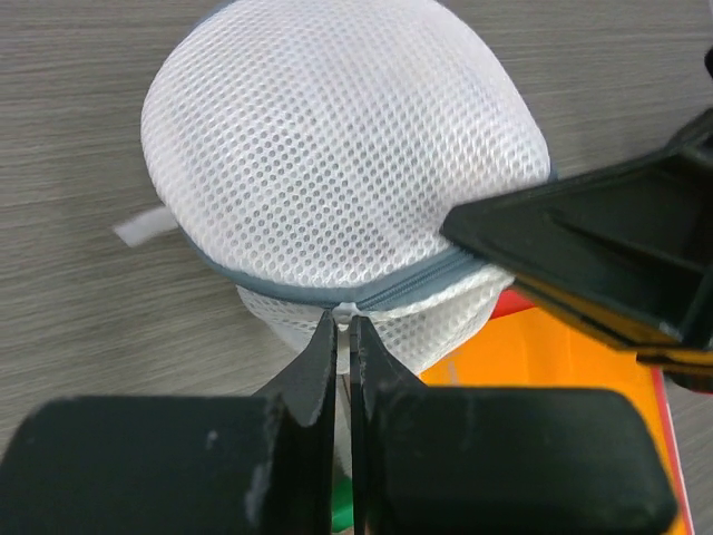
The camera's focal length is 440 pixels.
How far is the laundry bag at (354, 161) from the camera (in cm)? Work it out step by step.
Physical size ≈ 14.0 cm
Edge pixels: (229, 277), (483, 43)
Size in the image = √((483 - 229)² + (277 - 43)²) = 345 px
Distance = focal length · physical size / size in the image = 440 · 14.0 / 345 = 17.9 cm
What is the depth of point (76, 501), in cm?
2.9
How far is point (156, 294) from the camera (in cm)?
25.9
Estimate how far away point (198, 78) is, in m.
0.17
